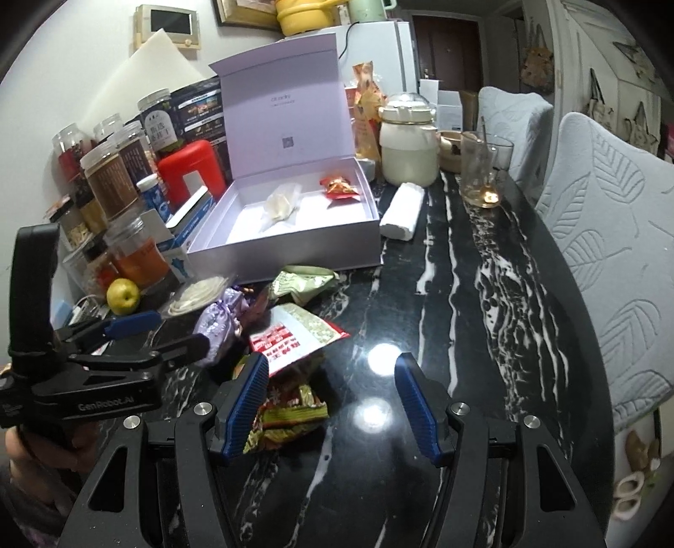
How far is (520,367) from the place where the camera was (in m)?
0.171

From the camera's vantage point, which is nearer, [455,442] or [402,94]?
[455,442]

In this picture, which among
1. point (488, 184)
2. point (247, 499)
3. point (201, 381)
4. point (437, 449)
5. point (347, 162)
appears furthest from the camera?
point (347, 162)

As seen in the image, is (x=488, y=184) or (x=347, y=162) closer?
(x=488, y=184)

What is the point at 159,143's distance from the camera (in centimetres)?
29.4

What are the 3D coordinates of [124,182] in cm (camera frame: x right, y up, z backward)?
(-27.2, 13.8, -23.8)

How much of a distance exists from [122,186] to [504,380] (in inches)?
18.41

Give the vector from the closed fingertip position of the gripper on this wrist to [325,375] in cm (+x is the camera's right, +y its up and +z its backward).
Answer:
(-0.6, -3.5, -7.4)

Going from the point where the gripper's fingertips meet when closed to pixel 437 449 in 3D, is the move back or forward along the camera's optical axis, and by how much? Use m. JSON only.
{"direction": "back", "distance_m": 0.065}

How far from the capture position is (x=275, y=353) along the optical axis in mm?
156

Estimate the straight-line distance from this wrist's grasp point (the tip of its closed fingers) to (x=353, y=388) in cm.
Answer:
7.7

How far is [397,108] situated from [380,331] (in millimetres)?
315

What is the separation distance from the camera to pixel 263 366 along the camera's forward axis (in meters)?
0.115

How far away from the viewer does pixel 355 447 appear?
0.518ft

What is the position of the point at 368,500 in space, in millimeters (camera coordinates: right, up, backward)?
(24, -141, -128)

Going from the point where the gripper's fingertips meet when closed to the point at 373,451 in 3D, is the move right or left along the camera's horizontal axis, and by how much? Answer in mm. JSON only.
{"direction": "right", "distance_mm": 28}

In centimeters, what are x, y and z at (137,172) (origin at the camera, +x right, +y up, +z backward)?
(-27.6, 16.4, -26.4)

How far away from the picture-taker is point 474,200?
0.346 meters

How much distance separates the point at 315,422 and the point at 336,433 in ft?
0.131

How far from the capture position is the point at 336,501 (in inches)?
5.14

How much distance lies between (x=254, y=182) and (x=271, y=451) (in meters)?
0.412

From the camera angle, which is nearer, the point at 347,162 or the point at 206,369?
the point at 206,369

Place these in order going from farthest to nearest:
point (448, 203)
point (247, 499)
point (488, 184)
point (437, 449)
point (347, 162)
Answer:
point (347, 162) → point (448, 203) → point (488, 184) → point (247, 499) → point (437, 449)

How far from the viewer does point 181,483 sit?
44 mm

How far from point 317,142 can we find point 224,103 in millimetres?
198

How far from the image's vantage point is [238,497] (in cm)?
13.5

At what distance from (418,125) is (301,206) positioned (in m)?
0.227
